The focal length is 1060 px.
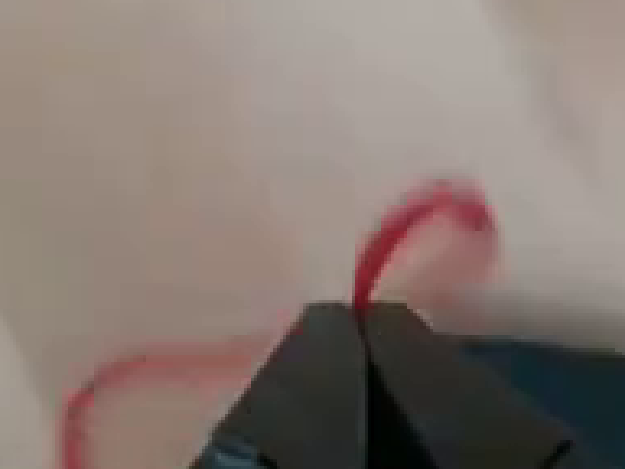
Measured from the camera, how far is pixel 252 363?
0.176m

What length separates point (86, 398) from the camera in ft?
0.570

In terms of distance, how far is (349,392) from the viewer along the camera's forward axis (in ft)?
0.280

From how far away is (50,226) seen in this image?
16.8cm

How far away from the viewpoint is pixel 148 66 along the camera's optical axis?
0.545 ft

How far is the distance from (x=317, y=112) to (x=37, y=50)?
0.149 ft

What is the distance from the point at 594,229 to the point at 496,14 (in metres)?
0.040

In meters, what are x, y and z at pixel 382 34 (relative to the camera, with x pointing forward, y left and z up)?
(0.170, -0.011, 0.032)

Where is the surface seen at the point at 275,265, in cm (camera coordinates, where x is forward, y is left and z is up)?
(17.4, 0.6, -0.5)

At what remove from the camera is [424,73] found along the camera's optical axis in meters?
0.172

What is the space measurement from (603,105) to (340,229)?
48mm

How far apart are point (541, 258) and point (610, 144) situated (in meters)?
0.022

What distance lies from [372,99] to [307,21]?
16mm

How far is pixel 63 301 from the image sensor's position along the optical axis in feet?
0.559

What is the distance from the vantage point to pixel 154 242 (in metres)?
0.171

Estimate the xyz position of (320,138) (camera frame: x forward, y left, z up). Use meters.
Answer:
(0.172, -0.001, 0.016)

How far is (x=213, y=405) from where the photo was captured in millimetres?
177

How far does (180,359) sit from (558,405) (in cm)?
6.2
